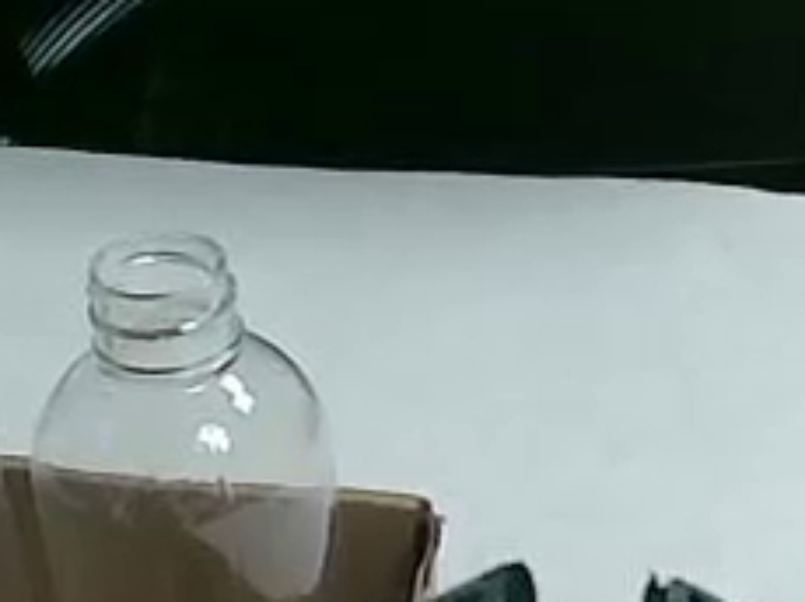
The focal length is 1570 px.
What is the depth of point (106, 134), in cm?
71.6
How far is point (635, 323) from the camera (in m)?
0.421
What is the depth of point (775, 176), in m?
0.689
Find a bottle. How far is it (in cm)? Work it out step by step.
Position in the image: (187, 484)
Edge pixels: (43, 535), (333, 472)
Apparent size = √((333 − 43)² + (535 − 472)²) = 297 px
Actual size ≈ 4.1 cm
Depth = focal length × actual size ÷ apparent size = 1570 × 4.1 ÷ 297 = 21.7 cm
